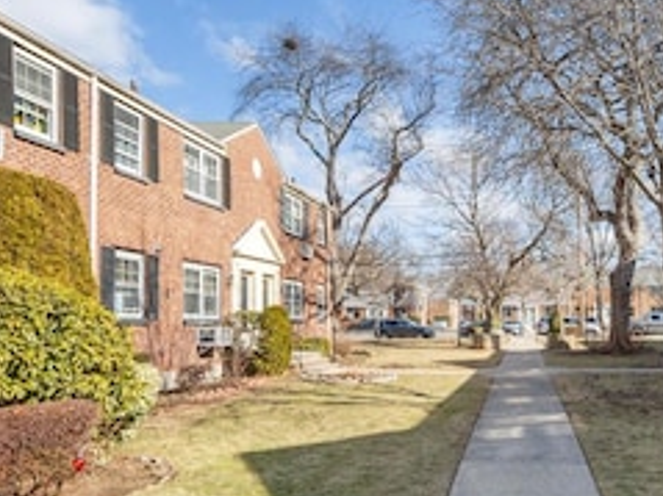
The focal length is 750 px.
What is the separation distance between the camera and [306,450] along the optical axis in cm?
901

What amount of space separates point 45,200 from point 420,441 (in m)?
5.44

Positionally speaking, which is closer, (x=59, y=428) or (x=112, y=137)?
(x=59, y=428)

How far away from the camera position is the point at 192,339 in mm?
17410

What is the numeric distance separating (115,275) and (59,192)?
439 cm

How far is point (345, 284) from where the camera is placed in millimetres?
27636

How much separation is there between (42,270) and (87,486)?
3.20 meters

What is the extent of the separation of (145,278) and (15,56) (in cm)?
488

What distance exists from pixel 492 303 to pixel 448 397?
22.5 m

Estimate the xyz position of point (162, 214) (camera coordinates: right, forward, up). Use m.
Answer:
(-3.13, 16.49, 0.73)

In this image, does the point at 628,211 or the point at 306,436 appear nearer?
the point at 306,436

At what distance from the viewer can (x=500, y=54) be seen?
37.3 feet

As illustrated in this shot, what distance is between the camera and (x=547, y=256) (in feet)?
124

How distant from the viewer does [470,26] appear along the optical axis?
11327 millimetres

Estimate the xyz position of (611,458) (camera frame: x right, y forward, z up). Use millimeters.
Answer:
(2979, 7536, -2233)

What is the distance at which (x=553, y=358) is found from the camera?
23.1 m

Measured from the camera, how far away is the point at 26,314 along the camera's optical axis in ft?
23.9

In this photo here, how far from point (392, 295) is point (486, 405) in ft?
163

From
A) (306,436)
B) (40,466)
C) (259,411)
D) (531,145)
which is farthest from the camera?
(531,145)

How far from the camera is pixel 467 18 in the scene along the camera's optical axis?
11225mm

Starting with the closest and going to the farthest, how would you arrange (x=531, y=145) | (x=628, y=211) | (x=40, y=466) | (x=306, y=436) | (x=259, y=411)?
(x=40, y=466), (x=306, y=436), (x=259, y=411), (x=531, y=145), (x=628, y=211)

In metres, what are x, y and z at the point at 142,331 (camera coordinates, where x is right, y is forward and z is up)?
(-3.24, 15.51, -1.51)

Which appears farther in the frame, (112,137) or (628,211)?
(628,211)
